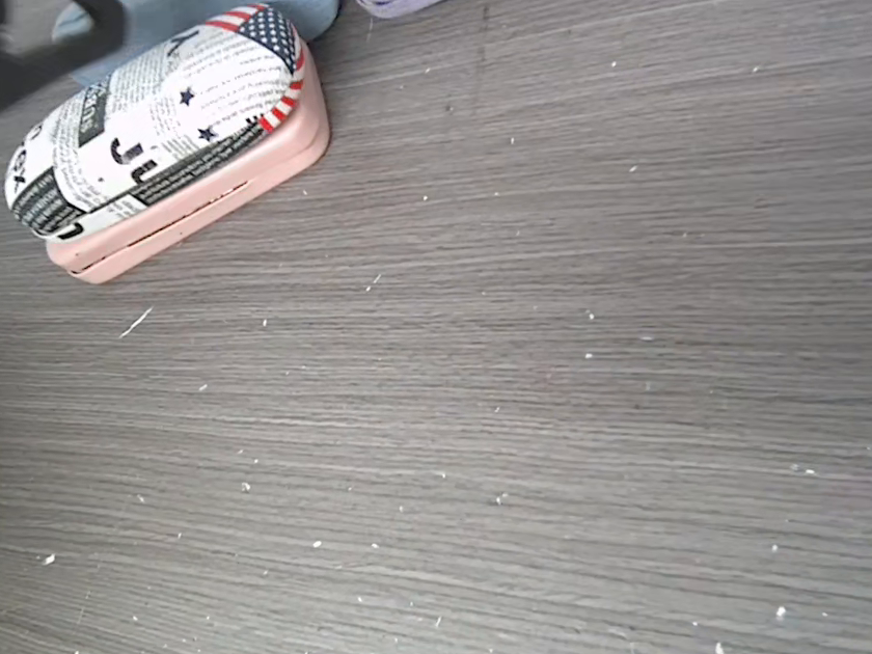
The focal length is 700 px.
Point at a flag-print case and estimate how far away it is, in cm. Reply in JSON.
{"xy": [201, 123], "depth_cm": 29.9}
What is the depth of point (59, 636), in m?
0.331
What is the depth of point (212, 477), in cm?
31.9
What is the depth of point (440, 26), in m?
0.336
